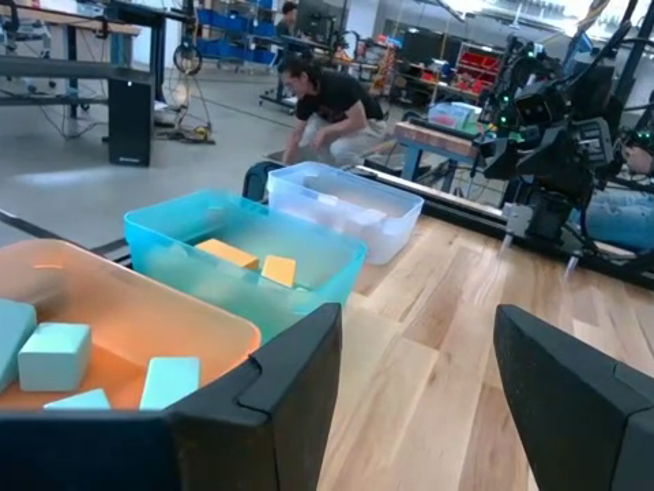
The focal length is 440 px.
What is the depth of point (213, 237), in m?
0.478
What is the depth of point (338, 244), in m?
0.439
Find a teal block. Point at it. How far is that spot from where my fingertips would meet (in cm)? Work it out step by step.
Where the fingertips would meet: at (427, 326), depth ≈ 11.0 cm
Teal block: at (172, 373), depth ≈ 26.6 cm
Forward = object depth - fingertip depth = 26.6 - 11.0 = 15.6 cm
Right of the fingertips ≈ -14.0 cm
Down from the fingertips ≈ 5.6 cm
Straight-line distance = sqrt(forward^2 + right^2 + down^2) = sqrt(15.6^2 + (-14.0)^2 + 5.6^2) = 21.7 cm
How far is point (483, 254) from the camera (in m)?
0.660
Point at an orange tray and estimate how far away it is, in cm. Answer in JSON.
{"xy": [147, 321], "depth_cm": 30.0}
